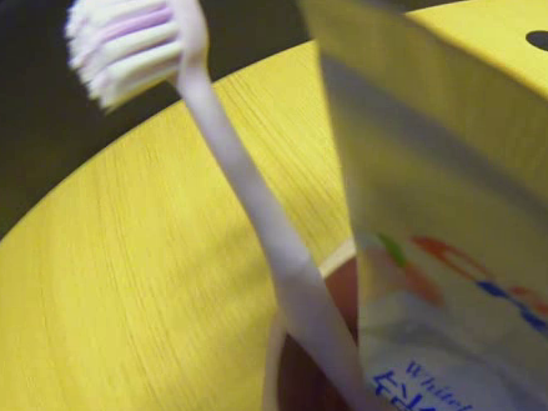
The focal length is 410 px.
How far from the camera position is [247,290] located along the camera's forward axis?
0.22m

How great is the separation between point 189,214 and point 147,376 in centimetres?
11.3

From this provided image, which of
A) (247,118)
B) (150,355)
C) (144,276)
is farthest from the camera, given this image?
(247,118)

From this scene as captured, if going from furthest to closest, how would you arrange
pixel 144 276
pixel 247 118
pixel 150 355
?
1. pixel 247 118
2. pixel 144 276
3. pixel 150 355

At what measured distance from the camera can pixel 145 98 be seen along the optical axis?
0.33 m

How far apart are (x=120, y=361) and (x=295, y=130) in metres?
0.20

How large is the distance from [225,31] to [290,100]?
0.10 m

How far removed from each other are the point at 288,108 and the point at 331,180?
0.270 feet

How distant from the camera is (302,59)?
317 millimetres

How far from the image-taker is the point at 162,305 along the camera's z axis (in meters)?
0.23

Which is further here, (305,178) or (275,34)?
(275,34)

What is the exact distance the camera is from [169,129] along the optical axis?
1.055ft

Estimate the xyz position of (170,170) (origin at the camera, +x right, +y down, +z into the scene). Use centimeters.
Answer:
(-7.9, -3.2, 29.2)

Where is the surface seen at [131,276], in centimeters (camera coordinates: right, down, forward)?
(-9.5, 4.4, 24.7)

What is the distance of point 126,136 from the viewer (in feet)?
1.09

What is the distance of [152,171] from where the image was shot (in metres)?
0.30

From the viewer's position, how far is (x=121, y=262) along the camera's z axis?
0.842 ft

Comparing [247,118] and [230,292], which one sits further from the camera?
[247,118]

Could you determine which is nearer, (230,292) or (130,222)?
(230,292)

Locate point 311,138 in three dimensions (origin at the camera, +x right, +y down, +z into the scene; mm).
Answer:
(22, -51, 266)

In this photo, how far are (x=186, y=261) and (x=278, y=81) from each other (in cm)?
16.6

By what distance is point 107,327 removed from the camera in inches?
9.24

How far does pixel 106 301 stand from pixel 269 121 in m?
0.17
